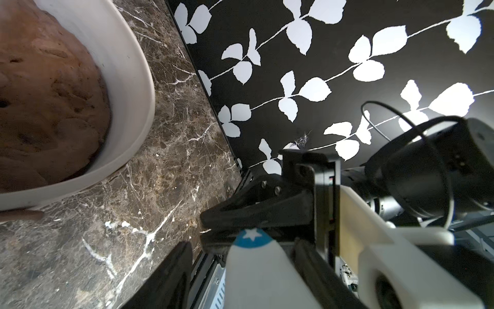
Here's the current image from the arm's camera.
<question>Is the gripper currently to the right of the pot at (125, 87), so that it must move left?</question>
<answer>yes</answer>
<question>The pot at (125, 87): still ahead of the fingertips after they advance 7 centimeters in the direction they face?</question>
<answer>yes</answer>
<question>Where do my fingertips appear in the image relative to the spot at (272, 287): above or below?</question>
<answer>above</answer>
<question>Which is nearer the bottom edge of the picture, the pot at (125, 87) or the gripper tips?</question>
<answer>the gripper tips</answer>
